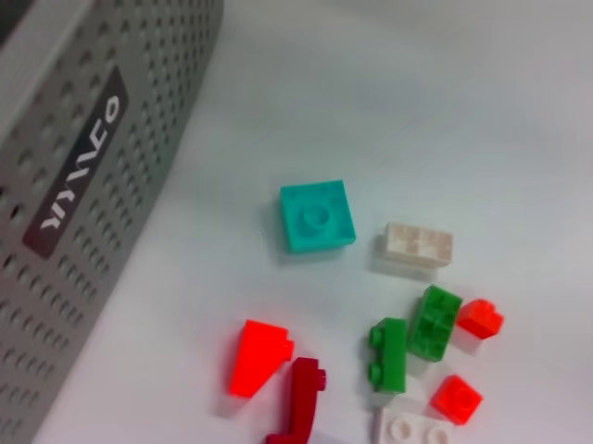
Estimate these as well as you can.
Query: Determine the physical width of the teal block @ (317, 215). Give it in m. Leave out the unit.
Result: 0.033
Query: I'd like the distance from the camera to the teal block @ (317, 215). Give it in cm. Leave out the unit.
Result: 27.1
